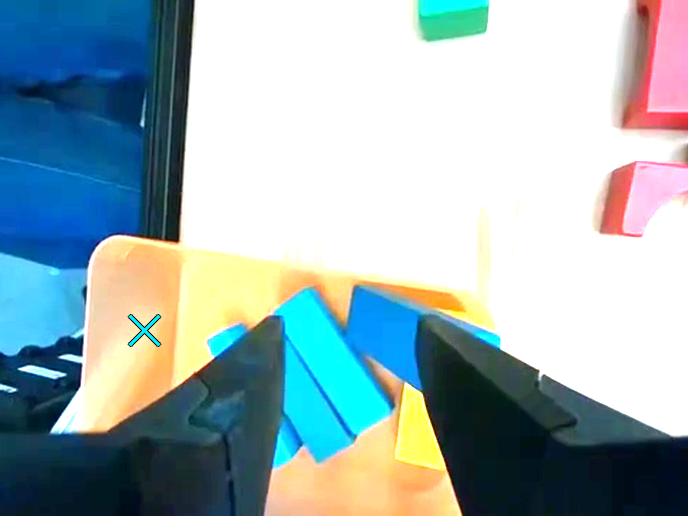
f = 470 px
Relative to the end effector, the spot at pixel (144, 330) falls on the left.
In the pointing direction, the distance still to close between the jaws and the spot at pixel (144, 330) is 5.5 in.
